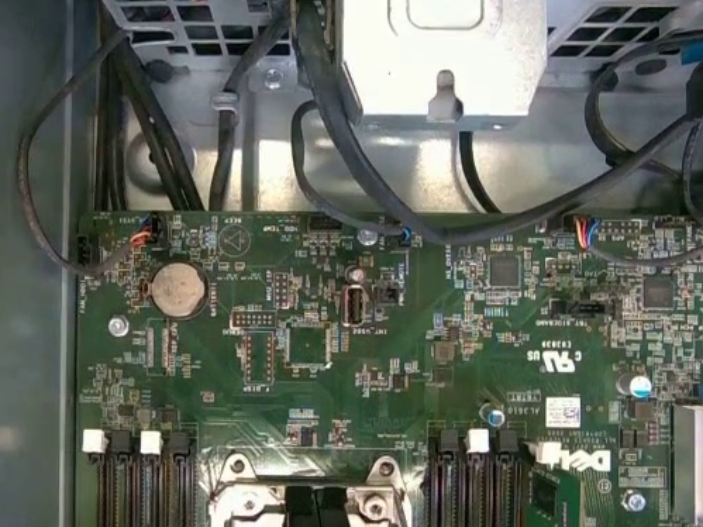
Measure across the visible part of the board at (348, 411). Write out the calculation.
Actual size ≈ 22.5 cm
Opposite edges: (77, 404), (671, 420)
Size in the image = √((671 − 77)² + (420 − 404)²) = 594 px
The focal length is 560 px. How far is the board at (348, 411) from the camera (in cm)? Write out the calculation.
Distance = focal length × actual size / size in the image = 560 × 22.5 / 594 = 21.2 cm
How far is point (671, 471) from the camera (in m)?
0.208
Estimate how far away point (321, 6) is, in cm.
15.2
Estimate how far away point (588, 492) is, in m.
0.208
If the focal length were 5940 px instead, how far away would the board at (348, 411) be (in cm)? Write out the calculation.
Distance = focal length × actual size / size in the image = 5940 × 22.5 / 594 = 225.0 cm
